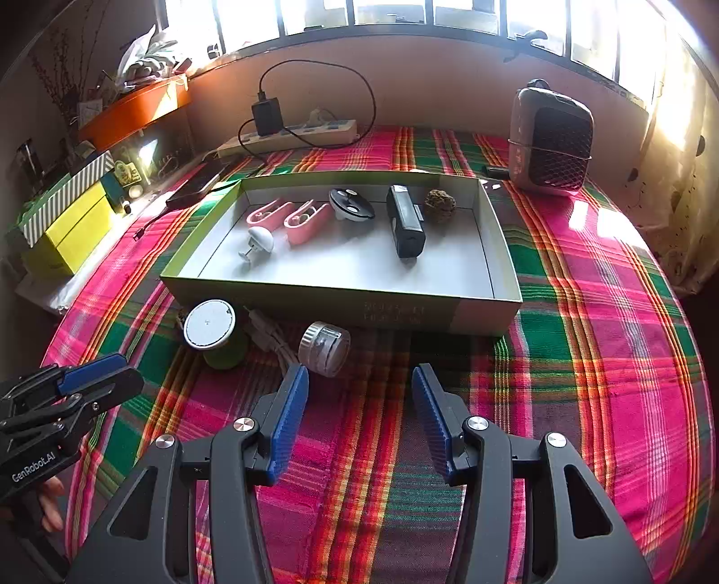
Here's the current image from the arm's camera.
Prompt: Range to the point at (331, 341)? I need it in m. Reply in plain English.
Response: The point at (331, 341) sits 0.137 m from the camera.

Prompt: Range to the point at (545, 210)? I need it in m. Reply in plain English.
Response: The point at (545, 210) sits 0.249 m from the camera.

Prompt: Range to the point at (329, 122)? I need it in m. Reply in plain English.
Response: The point at (329, 122) sits 0.413 m from the camera.

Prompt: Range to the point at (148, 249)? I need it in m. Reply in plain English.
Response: The point at (148, 249) sits 0.263 m from the camera.

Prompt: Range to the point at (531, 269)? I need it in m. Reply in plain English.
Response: The point at (531, 269) sits 0.192 m from the camera.

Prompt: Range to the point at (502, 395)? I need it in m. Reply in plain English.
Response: The point at (502, 395) sits 0.134 m from the camera.

